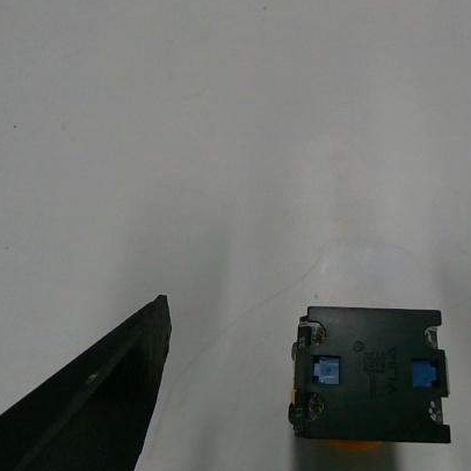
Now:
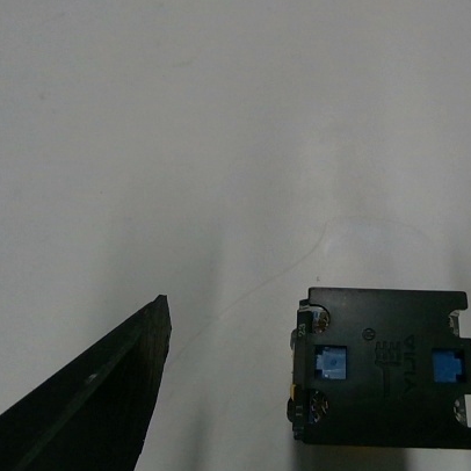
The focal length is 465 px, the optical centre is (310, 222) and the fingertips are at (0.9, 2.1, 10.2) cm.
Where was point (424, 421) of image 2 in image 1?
[404, 421]
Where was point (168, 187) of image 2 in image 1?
[179, 211]
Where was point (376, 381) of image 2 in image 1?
[364, 385]
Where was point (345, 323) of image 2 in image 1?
[338, 337]
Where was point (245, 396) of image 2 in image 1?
[250, 403]
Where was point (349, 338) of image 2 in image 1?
[342, 349]
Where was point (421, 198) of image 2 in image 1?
[411, 222]
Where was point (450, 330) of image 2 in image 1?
[427, 343]
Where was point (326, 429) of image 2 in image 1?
[322, 426]
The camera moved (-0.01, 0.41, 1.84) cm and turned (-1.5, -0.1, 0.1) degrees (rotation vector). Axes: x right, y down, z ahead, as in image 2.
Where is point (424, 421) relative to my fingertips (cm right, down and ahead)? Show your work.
Same point in image 1: (404, 421)
Lens distortion: small
Without the rotation = (404, 421) rotated by (1.5, 0.1, -0.1) degrees = (404, 407)
Shift in x = 404 − 424 = -20 px
Pixels from centre = 404 − 310 = 94 px
Depth = (focal length × move right − pixels from centre × move ahead) ÷ shift = (465 × (-0.01) − 94 × 1.84) ÷ (-20) = (-4.65 − 172.96) ÷ (-20) = -177.61 ÷ (-20) = 8.9 cm
Right of the camera = (x − centre x) × depth ÷ focal length = (424 − 310) × 8.9 ÷ 465 = 2.2 cm
Down from the camera = (y − centre y) × depth ÷ focal length = (421 − 222) × 8.9 ÷ 465 = 3.8 cm
Offset = (right, down, depth) − fingertips = (2.2, 3.8, 8.9) − (0.9, 2.1, 10.2) = (1.3, 1.7, -1.3) cm
Between the fingers? yes
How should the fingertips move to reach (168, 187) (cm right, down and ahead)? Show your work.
Same point in image 1: (179, 211)
Lens distortion: small
Without the rotation = (179, 211) rotated by (1.5, 0.1, -0.1) degrees = (180, 199)
Shift in x = 180 − 168 = 12 px
Pixels from centre = 180 − 310 = -130 px
Depth = (focal length × move right − pixels from centre × move ahead) ÷ shift = (465 × (-0.01) − (-130) × 1.84) ÷ 12 = (-4.65 − (-239.2)) ÷ 12 = 234.55 ÷ 12 = 19.5 cm
Right of the camera = (x − centre x) × depth ÷ focal length = (168 − 310) × 19.5 ÷ 465 = -6.0 cm
Down from the camera = (y − centre y) × depth ÷ focal length = (187 − 222) × 19.5 ÷ 465 = -1.5 cm
Offset = (right, down, depth) − fingertips = (-6.0, -1.5, 19.5) − (0.9, 2.1, 10.2) = (-6.9, -3.6, 9.3) cm
Between the fingers? no
